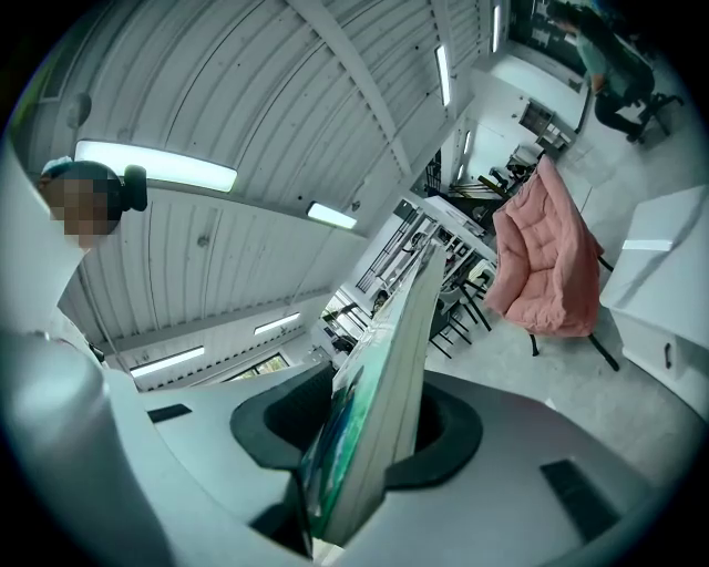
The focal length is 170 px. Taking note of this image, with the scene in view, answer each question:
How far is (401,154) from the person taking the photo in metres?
2.70

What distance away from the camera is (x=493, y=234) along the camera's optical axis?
372.9 centimetres

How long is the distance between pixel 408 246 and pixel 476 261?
1.55m

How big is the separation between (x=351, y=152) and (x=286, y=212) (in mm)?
1310

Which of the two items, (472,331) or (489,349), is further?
(472,331)

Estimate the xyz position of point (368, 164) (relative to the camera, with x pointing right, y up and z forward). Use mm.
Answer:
(192, 1988, 2515)

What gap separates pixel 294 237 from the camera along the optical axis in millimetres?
2492

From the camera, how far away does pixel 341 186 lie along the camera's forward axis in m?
2.47

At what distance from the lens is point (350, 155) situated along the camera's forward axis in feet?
6.95

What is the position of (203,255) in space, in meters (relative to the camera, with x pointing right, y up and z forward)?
(-1.735, 0.291, 1.489)

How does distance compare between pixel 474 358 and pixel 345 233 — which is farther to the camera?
pixel 345 233

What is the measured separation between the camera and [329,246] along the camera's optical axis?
11.036ft

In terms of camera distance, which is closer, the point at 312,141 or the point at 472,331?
the point at 312,141

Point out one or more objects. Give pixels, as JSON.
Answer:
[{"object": "pink armchair", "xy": [550, 259]}]

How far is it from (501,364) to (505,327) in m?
0.47

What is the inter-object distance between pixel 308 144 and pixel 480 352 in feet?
9.61

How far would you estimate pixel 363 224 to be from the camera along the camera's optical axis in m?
3.83

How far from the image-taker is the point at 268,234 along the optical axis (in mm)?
2079
